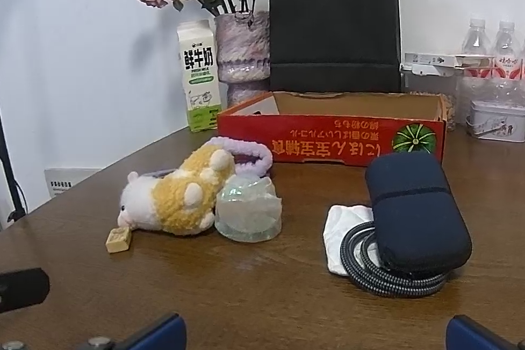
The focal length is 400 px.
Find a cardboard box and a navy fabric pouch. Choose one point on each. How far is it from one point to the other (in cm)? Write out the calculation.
Cardboard box: pixel (347, 127), depth ≈ 52.1 cm
Navy fabric pouch: pixel (422, 234), depth ≈ 29.3 cm
Offset across the image ≈ 14.1 cm
Depth offset = 52.1 - 29.3 = 22.8 cm
Total distance = sqrt(offset across the image^2 + depth offset^2) = sqrt(14.1^2 + 22.8^2) = 26.8 cm
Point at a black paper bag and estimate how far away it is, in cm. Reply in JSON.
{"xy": [336, 16], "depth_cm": 68.0}
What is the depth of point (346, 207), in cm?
39.9
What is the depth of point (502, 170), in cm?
52.7
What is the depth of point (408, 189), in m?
0.331
